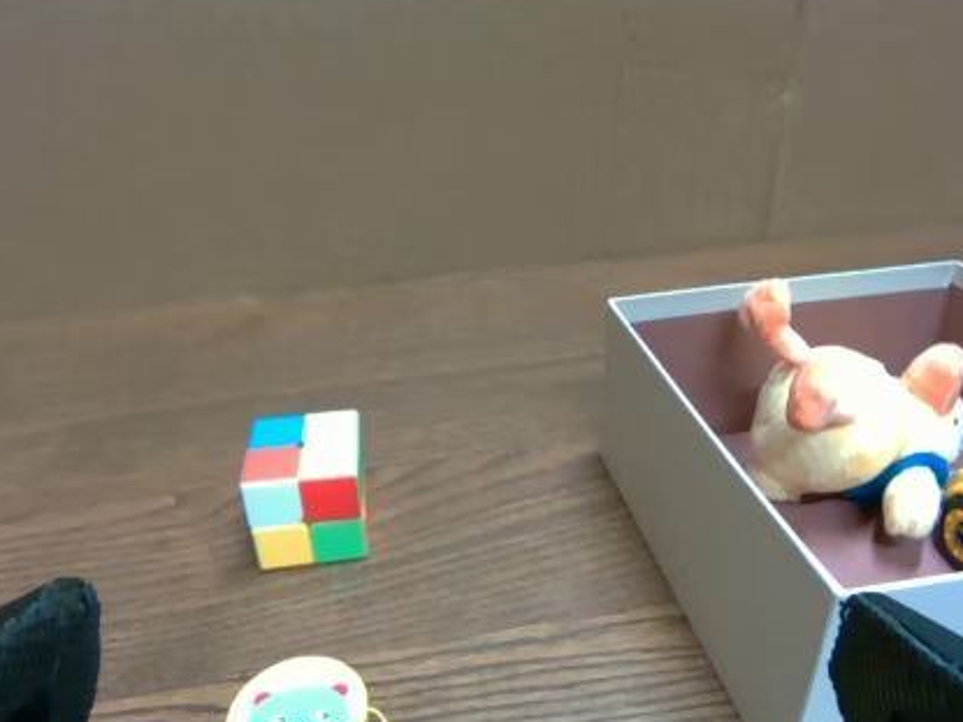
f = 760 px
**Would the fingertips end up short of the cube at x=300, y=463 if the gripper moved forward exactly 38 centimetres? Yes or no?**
no

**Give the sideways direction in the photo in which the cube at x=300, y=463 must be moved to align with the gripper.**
right

